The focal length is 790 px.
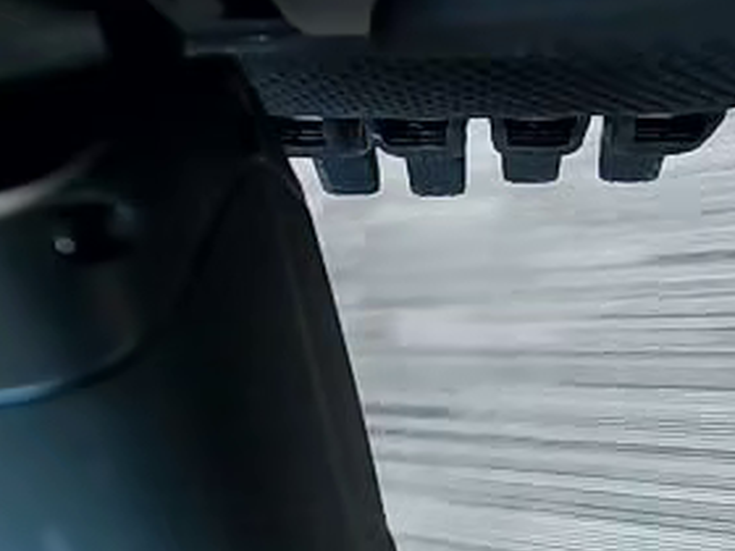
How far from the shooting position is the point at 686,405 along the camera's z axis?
0.574 meters

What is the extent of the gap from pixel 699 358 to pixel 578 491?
0.143 meters

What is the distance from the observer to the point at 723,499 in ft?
1.762

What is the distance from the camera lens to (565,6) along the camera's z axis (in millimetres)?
57

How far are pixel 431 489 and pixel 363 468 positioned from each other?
2.097ft

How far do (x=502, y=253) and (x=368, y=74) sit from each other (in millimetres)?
657

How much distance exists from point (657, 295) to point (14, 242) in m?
0.618

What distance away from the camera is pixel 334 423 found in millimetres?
66

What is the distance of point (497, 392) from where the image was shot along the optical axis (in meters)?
0.677

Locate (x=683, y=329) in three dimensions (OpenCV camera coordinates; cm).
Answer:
(24.6, 4.0, 59.4)

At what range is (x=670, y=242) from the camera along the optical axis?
0.622 m

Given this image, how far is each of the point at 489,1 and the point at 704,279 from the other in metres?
0.596

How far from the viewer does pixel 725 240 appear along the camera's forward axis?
1.954ft

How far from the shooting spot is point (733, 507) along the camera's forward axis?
531 mm

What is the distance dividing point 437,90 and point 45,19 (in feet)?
0.105

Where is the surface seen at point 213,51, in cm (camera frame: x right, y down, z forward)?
(-1.1, -1.6, 6.2)

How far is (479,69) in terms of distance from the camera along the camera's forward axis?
69 millimetres

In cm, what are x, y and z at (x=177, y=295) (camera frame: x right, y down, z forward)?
(-1.2, 0.1, 5.5)
